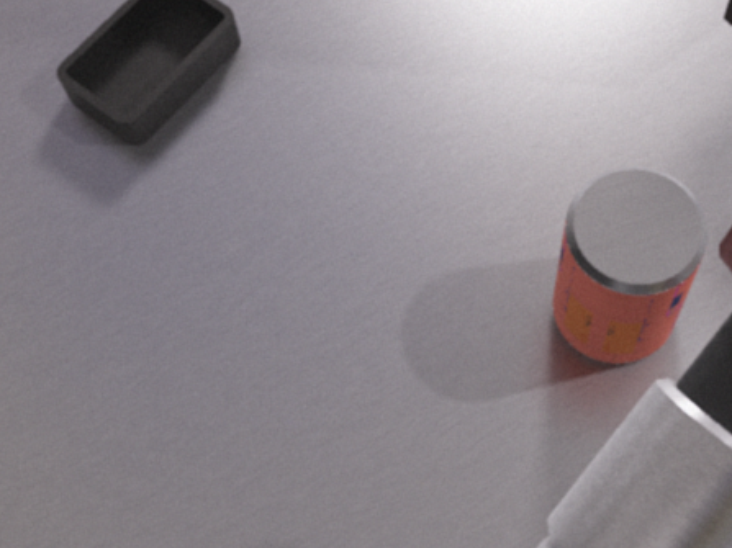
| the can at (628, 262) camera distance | 24.5 in. |
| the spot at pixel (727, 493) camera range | 16.3 in. |
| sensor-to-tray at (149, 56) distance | 32.4 in. |
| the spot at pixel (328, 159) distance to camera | 30.9 in. |
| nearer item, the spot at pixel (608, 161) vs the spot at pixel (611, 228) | The spot at pixel (611, 228). |
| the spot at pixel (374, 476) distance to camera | 27.5 in. |
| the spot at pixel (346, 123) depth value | 31.3 in. |
